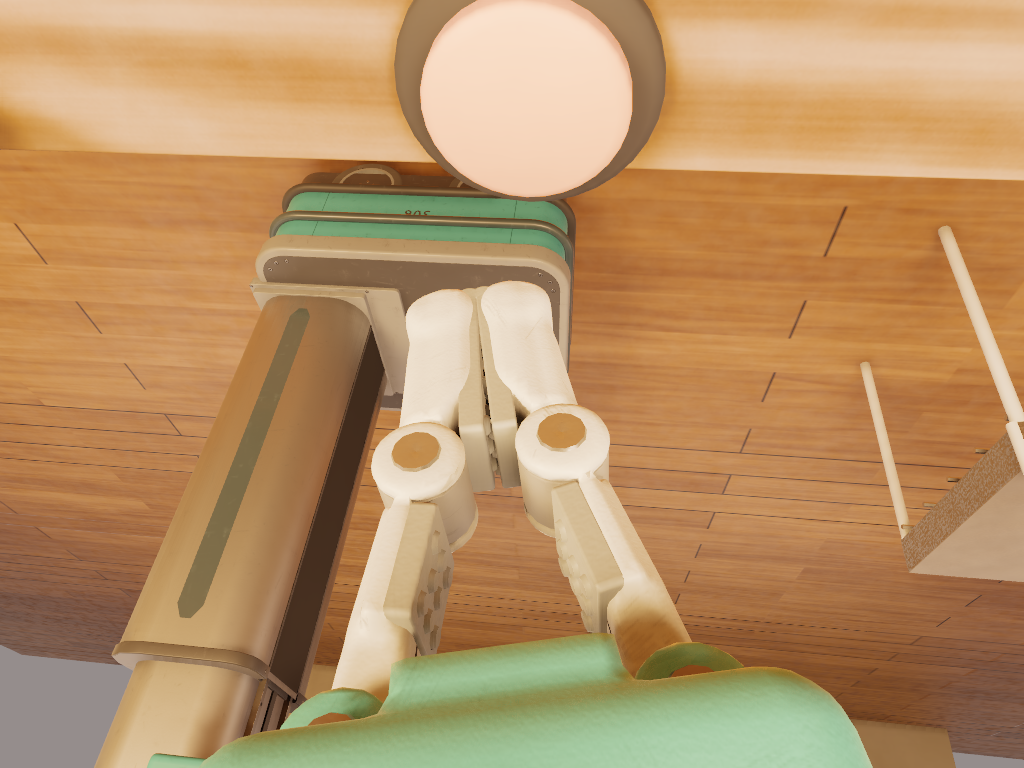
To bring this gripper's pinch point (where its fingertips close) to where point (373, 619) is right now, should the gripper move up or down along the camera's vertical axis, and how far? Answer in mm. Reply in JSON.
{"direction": "down", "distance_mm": 31}

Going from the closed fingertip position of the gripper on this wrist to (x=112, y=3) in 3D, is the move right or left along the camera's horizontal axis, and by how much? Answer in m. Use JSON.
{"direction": "left", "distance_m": 0.154}

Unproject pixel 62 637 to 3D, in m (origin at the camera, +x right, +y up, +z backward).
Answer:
(-3.125, -1.763, -4.853)

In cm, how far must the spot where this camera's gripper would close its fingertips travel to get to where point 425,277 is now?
111.8

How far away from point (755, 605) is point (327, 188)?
8.450 feet

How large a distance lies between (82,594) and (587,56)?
15.208 feet

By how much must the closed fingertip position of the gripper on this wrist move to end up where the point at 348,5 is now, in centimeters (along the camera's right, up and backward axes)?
(-5.8, 14.1, -14.8)

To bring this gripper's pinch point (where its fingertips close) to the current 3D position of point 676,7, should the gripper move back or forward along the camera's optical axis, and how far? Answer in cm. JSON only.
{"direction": "forward", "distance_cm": 13.6}

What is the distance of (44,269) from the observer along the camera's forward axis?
1720mm

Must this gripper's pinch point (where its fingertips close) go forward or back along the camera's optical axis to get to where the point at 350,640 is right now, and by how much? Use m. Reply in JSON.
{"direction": "back", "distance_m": 0.039}

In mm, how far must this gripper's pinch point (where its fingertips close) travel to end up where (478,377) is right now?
15

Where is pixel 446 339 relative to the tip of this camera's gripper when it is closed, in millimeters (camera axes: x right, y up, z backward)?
(-6, 3, 9)

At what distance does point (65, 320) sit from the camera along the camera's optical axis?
1.88 m

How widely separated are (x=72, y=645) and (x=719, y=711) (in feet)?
20.28

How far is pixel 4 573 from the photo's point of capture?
12.429ft

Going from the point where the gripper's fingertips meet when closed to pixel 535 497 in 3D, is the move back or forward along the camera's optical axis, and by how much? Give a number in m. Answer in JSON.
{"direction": "back", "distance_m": 0.023}

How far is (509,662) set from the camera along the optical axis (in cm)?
6.4

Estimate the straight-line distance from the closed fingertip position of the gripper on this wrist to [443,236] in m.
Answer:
1.13

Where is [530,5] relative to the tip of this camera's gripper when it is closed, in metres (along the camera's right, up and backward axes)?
(0.011, 0.127, -0.122)

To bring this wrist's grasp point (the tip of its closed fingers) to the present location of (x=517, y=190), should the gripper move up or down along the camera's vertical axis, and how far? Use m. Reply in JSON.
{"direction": "up", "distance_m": 0.079}
